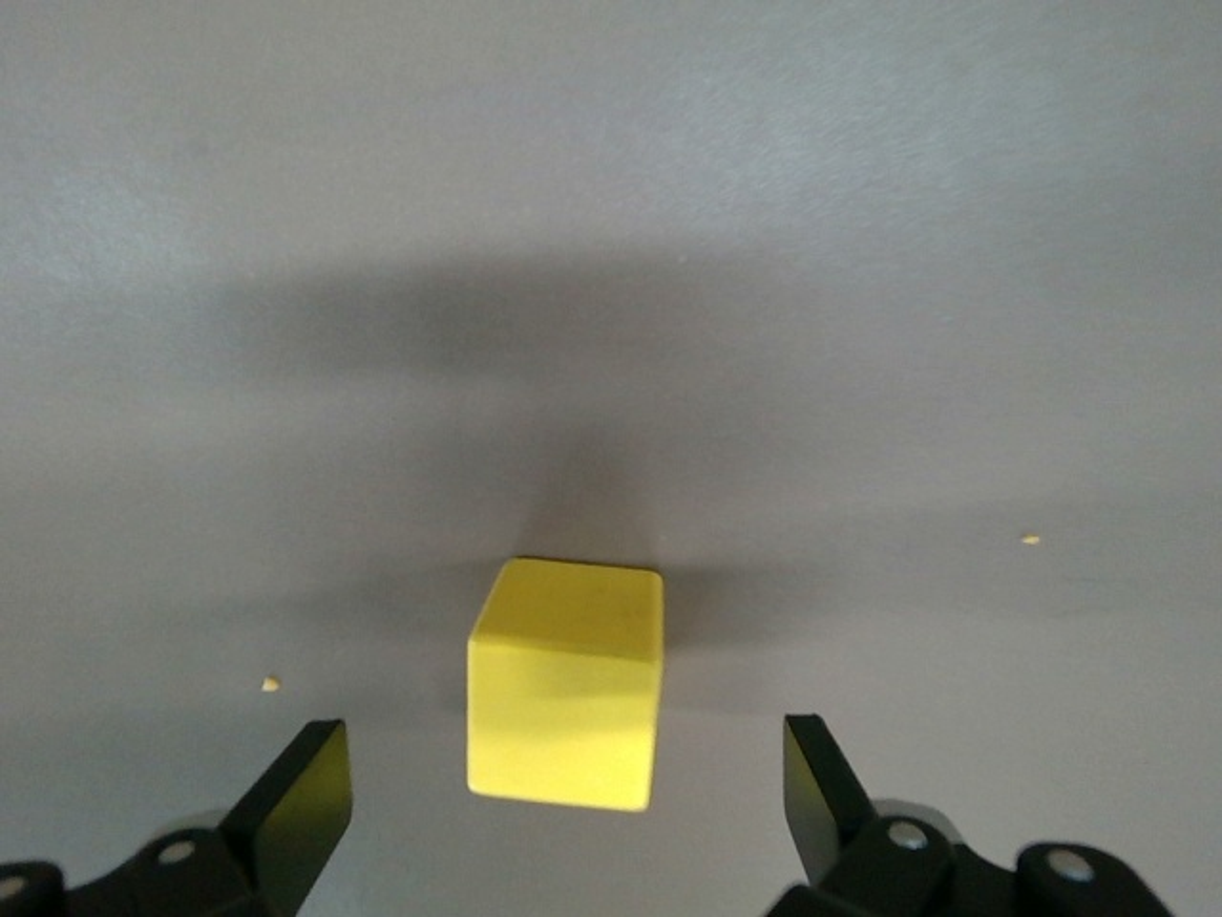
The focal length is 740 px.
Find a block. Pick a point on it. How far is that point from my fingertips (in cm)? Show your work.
Where the fingertips would meet: pixel (567, 730), depth ≈ 16.4 cm
Block: pixel (568, 669), depth ≈ 19.1 cm
Ahead = object depth - fingertip depth = 19.1 - 16.4 = 2.7 cm
Right of the fingertips ≈ -0.2 cm
Down from the fingertips ≈ -0.6 cm
Straight-line distance = √(ahead² + right² + down²) = √(2.7² + (-0.2)² + (-0.6)²) = 2.8 cm
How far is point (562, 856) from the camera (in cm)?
27.2
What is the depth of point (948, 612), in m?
0.228
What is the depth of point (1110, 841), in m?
0.251
